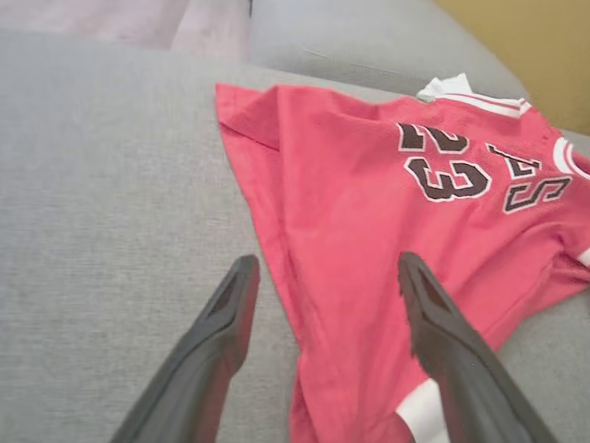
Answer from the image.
(1) Tell me how far into the scene the surface at x=189, y=257 sits, measured from the camera. A rough figure will do.
Solution: 0.20 meters
(2) Say the depth of the surface at x=472, y=40. A rough figure will do.
Solution: 0.85 meters
(3) depth of the surface at x=105, y=8
A rough figure will do.
Solution: 1.40 meters
